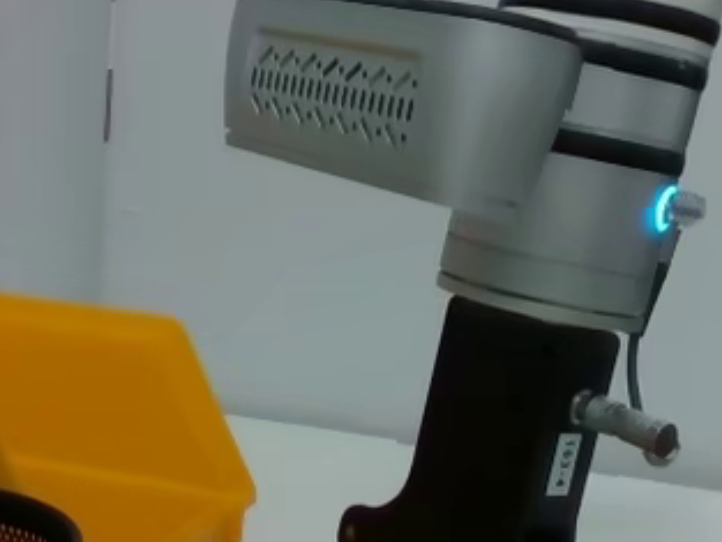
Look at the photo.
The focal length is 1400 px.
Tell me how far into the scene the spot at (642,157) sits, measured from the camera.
around 0.34 meters
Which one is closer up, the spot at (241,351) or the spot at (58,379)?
the spot at (58,379)
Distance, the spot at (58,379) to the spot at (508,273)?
around 0.22 meters
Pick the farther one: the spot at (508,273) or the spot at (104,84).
the spot at (104,84)
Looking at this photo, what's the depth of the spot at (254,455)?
around 0.77 meters
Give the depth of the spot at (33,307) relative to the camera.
around 0.52 meters
